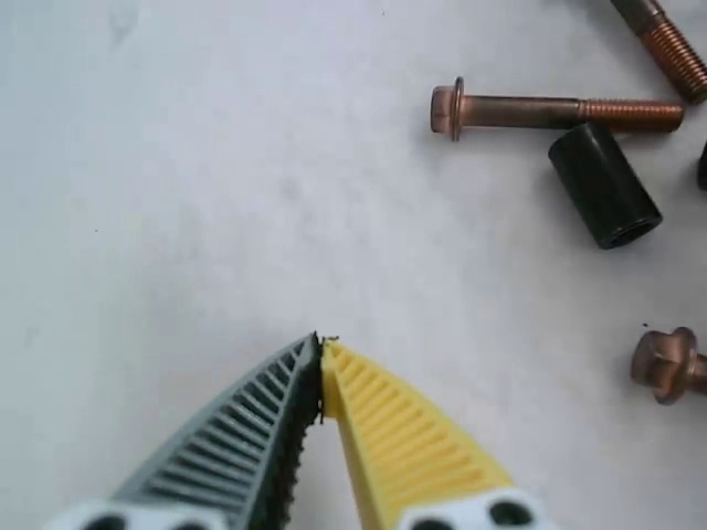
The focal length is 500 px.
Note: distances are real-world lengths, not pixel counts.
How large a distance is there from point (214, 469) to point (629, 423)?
0.105 meters

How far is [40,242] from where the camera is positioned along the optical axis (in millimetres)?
212

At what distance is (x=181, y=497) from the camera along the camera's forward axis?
7.9 centimetres

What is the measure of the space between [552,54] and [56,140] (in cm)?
20.9

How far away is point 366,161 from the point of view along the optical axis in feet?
0.572

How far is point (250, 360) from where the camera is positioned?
16.8cm

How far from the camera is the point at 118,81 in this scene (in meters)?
0.224

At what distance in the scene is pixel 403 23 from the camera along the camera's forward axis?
185 mm

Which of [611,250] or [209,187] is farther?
[209,187]

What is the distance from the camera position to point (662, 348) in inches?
4.74

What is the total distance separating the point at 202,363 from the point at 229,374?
1.1 centimetres

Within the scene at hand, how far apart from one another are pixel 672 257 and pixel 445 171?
0.228 feet

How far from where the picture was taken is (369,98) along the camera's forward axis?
0.181m

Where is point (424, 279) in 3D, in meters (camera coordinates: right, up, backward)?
(0.022, -0.004, -0.157)

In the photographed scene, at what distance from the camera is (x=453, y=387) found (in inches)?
5.74

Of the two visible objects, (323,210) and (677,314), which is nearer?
(677,314)

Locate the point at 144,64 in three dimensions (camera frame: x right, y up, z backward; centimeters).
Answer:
(-9.3, 9.0, -22.1)

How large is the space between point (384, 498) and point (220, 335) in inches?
4.16

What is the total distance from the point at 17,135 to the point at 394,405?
233mm

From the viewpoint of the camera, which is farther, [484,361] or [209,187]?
[209,187]

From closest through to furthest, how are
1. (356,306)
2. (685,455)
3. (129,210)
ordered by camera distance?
(685,455) < (356,306) < (129,210)

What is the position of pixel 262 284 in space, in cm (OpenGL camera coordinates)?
(-3.2, -0.6, -17.4)

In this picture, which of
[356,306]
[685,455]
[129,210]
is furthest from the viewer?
[129,210]
